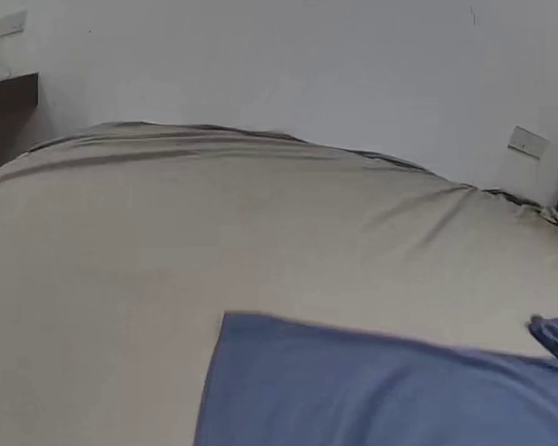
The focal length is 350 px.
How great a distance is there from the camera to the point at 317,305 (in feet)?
1.372

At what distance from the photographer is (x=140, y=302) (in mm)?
384

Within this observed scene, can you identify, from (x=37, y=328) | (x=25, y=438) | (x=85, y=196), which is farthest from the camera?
(x=85, y=196)

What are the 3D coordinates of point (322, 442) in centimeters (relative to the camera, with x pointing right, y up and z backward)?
(3.3, -17.5, -24.4)

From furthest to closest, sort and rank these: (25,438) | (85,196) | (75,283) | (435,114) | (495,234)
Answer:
(435,114)
(495,234)
(85,196)
(75,283)
(25,438)

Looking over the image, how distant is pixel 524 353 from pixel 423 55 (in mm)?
1125

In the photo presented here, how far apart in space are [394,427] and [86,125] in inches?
60.41

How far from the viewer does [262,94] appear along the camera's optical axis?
1.272m

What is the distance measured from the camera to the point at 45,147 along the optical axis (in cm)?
96.5

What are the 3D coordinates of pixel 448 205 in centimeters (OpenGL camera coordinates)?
(46.8, 6.9, -93.0)

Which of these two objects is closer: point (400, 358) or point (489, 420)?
point (489, 420)

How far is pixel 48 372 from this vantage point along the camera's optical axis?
273 millimetres

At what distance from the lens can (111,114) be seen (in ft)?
4.350

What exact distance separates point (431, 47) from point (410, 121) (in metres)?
0.299

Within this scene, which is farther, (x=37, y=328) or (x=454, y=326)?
(x=454, y=326)

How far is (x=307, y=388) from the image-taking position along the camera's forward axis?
0.298 m

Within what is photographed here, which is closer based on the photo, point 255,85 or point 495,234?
point 495,234

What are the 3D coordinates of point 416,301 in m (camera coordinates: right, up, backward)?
(0.191, -0.104, -0.458)

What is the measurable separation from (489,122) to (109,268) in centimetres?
137.3

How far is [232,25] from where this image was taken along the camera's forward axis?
1.179 meters

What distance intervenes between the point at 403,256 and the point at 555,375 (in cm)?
31.3

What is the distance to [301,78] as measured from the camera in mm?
1239

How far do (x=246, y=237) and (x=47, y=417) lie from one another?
38.2 cm
